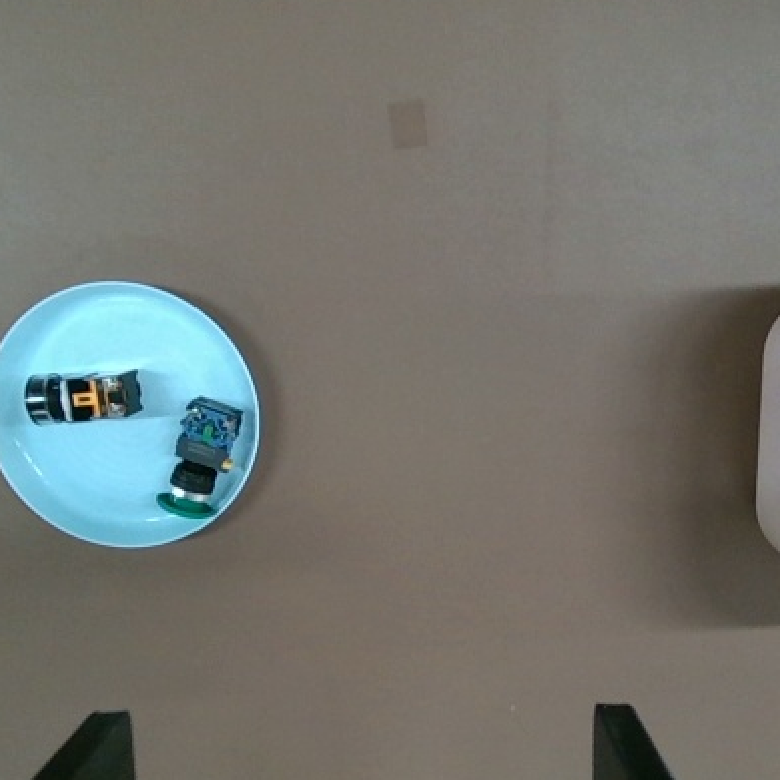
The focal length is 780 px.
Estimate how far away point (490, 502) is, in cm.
56.2
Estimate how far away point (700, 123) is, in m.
0.512
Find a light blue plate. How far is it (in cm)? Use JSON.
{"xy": [93, 478], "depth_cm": 55.1}
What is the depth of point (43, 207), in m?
0.514
